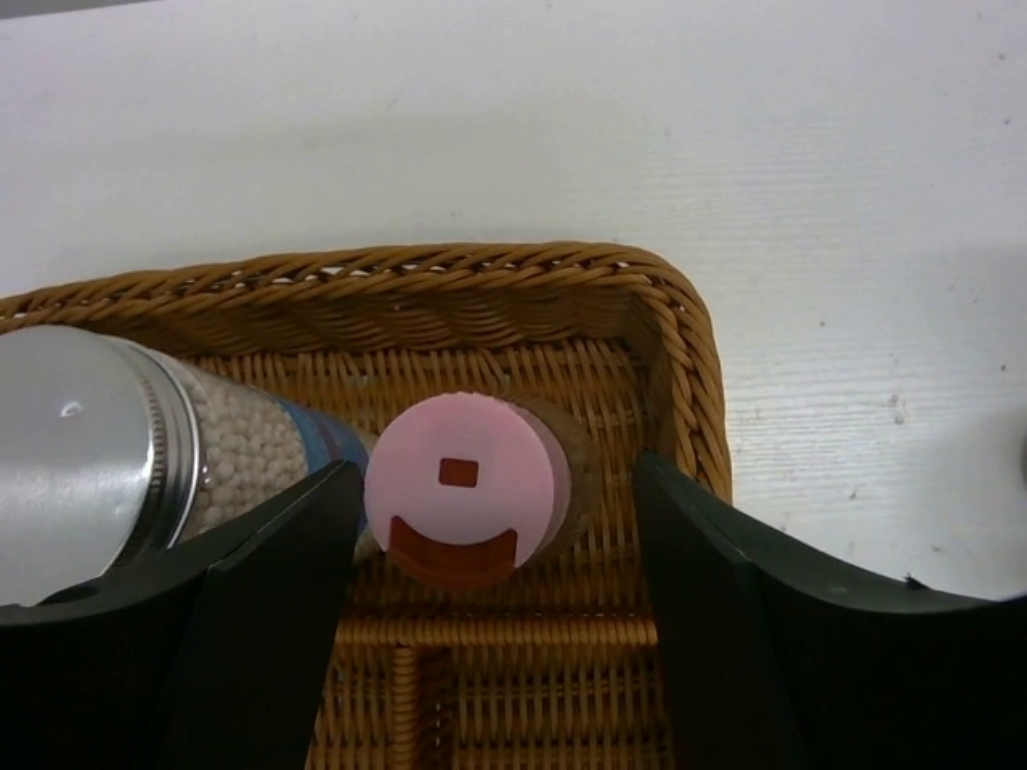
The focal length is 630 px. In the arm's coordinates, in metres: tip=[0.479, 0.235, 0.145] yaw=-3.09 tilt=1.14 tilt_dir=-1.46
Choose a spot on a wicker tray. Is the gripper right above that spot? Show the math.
Wicker tray: at (530, 672)
Where the gripper would land: (495, 472)
Error right in the picture ≈ -0.007 m (measured parallel to the ground, though from here the point appears right of the landing spot)
Error up in the picture ≈ -0.062 m
Picture right, in the arm's axes = (cos(yaw), sin(yaw)) = (cos(-3.09), sin(-3.09)) = (-0.999, -0.052)
Picture up, in the arm's axes = (-sin(yaw), cos(yaw)) = (0.052, -0.999)
Move = error right * picture right + error up * picture up = -0.007 * (-0.999, -0.052) + (-0.062) * (0.052, -0.999) = (0.004, 0.062) m
Target = tip + move = (0.479, 0.235) + (0.004, 0.062) = (0.483, 0.297) m
Distance to move = sqrt(0.004^2 + 0.062^2) = 0.062 m
Lined up (within 0.02 m)? 0.062 >= 0.02, so no
